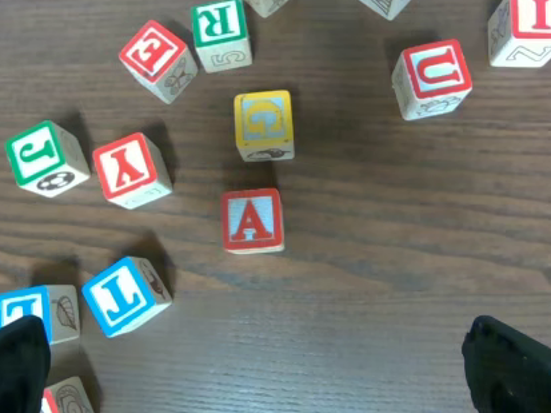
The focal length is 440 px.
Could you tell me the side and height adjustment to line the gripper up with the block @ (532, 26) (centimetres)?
right by 14.6 / up by 5.0
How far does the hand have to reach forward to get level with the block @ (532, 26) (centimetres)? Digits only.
16.8
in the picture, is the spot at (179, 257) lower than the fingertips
no
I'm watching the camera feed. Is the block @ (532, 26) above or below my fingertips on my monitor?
above
